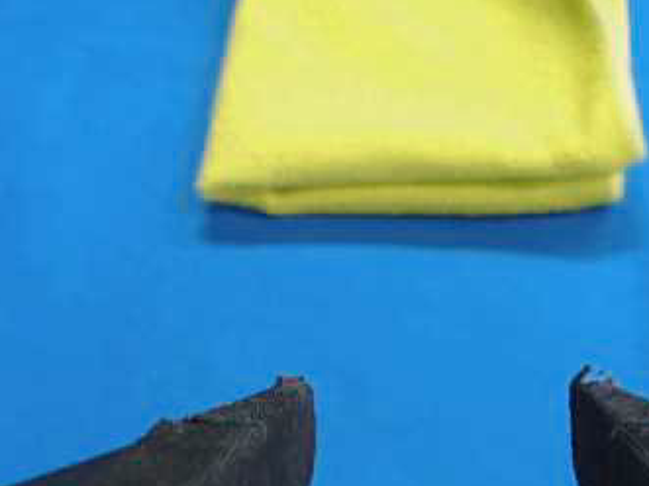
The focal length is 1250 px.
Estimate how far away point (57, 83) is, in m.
0.465
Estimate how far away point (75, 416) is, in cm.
36.5
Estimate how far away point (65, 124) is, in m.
0.449
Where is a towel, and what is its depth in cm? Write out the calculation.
Position in the image: (426, 69)
Opposite edges: (224, 58), (630, 58)
Span in pixels = 630 - 224 = 406 px
Real span ≈ 14.4 cm
Depth = focal length * real span / span in pixels = 1250 * 14.4 / 406 = 44.3 cm
